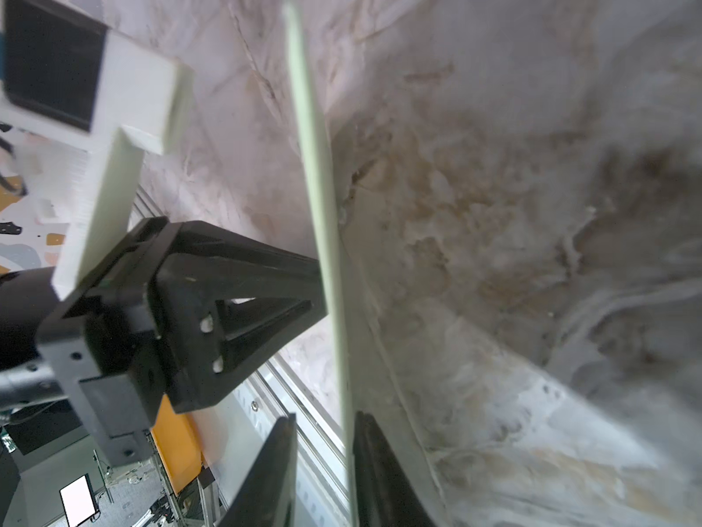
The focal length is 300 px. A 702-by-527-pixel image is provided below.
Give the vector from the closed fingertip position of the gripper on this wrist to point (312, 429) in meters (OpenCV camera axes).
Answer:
(-0.024, 0.073, 0.139)

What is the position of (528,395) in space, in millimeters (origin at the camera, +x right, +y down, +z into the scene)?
(63, 44, 112)

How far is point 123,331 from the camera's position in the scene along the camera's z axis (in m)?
0.092

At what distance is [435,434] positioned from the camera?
0.147 metres

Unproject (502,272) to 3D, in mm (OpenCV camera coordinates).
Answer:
(51, 3, 107)

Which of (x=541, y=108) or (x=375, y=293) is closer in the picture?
(x=541, y=108)

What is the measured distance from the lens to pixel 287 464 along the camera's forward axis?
78 mm

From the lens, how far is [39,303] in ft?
0.329

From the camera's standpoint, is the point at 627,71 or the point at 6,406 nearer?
the point at 627,71

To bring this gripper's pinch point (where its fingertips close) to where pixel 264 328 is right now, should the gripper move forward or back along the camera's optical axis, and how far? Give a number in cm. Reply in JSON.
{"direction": "forward", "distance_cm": 4.8}

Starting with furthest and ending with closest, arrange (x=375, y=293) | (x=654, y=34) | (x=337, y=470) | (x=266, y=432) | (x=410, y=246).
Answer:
(x=266, y=432), (x=337, y=470), (x=375, y=293), (x=410, y=246), (x=654, y=34)

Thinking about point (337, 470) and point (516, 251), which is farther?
point (337, 470)

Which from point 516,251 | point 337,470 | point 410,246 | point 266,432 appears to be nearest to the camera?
point 516,251

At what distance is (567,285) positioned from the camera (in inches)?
3.75

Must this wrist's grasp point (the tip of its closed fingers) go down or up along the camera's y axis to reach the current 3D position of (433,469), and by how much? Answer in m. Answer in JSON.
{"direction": "down", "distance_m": 0.047}

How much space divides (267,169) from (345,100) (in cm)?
7.5

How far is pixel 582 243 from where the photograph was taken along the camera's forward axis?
0.296 feet

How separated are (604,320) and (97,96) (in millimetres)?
162

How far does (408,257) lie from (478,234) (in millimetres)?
31

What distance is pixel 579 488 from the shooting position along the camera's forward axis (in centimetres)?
10.9

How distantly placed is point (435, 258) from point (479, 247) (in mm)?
18

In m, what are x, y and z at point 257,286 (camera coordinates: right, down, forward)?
(-0.039, 0.009, 0.120)

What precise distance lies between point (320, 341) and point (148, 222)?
0.389ft

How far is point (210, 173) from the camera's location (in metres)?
0.242

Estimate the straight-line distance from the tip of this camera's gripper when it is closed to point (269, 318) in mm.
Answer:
65

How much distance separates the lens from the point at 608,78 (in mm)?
78

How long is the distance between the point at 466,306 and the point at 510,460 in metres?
0.060
